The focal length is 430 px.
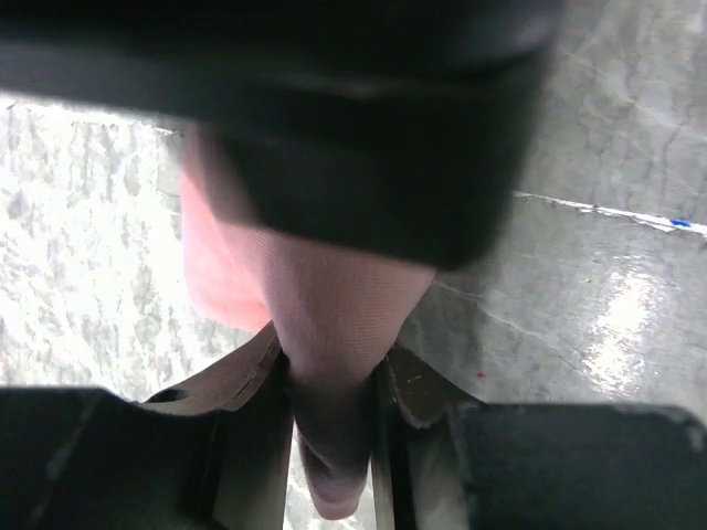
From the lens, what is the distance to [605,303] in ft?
0.419

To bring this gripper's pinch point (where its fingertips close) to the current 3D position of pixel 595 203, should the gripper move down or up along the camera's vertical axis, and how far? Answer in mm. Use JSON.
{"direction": "up", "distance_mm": 36}

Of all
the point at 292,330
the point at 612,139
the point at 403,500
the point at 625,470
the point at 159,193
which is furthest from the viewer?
the point at 159,193

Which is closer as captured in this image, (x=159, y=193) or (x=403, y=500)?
(x=403, y=500)

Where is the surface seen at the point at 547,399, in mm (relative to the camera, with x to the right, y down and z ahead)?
(62, 42, 137)

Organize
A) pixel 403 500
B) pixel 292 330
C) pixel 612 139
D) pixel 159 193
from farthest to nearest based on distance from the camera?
pixel 159 193, pixel 612 139, pixel 292 330, pixel 403 500

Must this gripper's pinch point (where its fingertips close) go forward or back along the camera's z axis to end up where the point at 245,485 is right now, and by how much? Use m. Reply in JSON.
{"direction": "back", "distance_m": 0.065}

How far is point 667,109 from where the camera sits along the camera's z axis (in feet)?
0.381

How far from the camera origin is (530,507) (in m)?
0.031

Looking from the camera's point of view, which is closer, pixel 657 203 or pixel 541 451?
pixel 541 451

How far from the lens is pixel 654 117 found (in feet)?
0.385

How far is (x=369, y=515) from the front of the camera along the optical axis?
165mm

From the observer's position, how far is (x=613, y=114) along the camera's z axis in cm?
12.1

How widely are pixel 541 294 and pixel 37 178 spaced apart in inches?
8.90

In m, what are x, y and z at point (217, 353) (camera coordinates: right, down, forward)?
(-0.056, 0.036, 0.180)

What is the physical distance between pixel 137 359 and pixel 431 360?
0.441ft

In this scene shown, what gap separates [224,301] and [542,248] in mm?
118

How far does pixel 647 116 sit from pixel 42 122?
0.240m

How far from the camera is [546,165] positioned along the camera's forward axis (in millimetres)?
128

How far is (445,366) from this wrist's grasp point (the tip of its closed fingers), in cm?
4.1

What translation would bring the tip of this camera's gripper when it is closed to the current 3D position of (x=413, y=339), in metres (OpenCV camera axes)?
(0.027, 0.007, 0.001)

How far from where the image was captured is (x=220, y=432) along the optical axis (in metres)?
0.068

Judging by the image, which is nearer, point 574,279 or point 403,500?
point 403,500

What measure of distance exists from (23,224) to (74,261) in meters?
0.037

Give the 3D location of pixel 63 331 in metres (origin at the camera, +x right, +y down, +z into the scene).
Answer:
(-0.143, 0.032, 0.211)

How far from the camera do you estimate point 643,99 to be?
0.386 feet
